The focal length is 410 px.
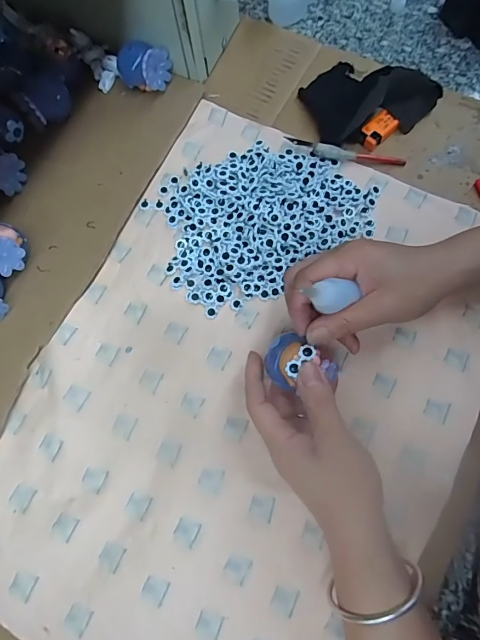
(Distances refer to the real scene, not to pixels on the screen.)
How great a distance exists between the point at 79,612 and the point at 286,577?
15.7 centimetres

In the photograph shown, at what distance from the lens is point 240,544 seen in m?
0.310

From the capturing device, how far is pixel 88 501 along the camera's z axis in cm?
32.5

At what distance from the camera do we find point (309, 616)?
296 mm

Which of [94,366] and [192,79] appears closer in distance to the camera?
[94,366]

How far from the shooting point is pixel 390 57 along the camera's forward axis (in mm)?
446

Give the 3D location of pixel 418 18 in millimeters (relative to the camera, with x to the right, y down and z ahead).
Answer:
(200, -338, 457)

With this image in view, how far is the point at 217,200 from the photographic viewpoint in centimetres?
38.5

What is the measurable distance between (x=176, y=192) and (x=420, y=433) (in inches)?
12.18

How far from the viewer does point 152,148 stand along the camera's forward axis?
405 mm

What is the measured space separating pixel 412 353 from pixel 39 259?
34.5cm

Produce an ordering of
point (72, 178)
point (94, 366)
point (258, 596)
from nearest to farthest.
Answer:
point (258, 596), point (94, 366), point (72, 178)

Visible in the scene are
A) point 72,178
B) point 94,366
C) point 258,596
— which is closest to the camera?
point 258,596

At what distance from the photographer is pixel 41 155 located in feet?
1.347

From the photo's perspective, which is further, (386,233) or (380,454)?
(386,233)

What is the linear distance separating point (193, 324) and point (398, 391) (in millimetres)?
184

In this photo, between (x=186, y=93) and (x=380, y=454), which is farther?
(x=186, y=93)

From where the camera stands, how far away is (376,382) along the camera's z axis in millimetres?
344

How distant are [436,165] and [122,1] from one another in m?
0.339

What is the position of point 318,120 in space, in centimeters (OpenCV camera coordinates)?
(8.0, -20.5, 41.8)

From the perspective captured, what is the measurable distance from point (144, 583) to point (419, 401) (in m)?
0.256

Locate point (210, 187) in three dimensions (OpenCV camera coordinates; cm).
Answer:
(-2.9, -12.9, 39.7)

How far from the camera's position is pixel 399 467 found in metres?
0.322
